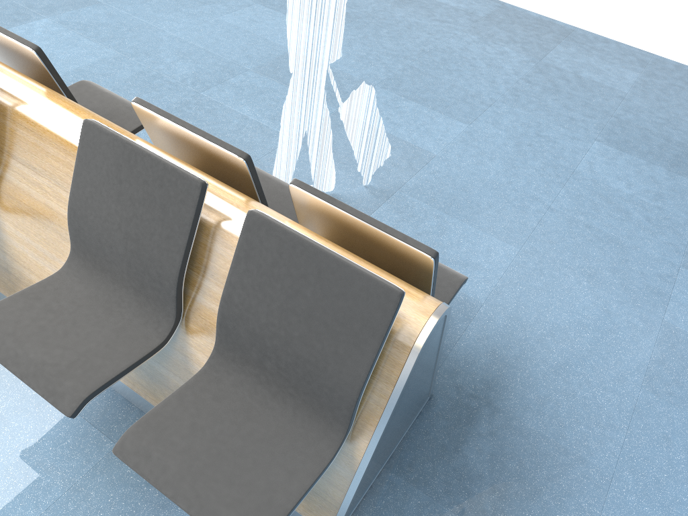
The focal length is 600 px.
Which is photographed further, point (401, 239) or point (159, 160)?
point (159, 160)

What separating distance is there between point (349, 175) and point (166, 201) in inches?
68.3

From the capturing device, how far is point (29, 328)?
182 cm

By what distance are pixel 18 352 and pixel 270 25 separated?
3666 millimetres

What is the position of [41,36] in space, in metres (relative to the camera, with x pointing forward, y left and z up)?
(4.07, 2.07, 1.51)

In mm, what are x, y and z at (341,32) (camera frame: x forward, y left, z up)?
(2594, 10, 981)

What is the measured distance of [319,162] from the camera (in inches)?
119

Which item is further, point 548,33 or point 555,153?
point 548,33

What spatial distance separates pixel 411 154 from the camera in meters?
3.61

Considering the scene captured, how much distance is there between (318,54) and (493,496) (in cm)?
191

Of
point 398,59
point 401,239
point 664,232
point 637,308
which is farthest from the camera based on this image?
point 398,59

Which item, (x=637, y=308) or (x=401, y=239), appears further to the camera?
(x=637, y=308)

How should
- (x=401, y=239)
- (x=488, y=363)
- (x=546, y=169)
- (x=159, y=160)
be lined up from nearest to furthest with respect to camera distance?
(x=401, y=239) < (x=159, y=160) < (x=488, y=363) < (x=546, y=169)

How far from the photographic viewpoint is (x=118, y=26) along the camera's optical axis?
14.3 ft

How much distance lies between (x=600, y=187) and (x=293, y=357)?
2.71m

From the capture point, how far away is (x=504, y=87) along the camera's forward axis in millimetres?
4489

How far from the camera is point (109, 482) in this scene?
75.7 inches

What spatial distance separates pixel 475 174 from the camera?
355cm

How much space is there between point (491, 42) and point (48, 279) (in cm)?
428

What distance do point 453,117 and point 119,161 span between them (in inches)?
107

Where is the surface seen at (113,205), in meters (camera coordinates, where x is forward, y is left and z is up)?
(1.85, 0.71, 0.16)

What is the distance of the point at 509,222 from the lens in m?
3.25

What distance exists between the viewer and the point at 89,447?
2.00 m
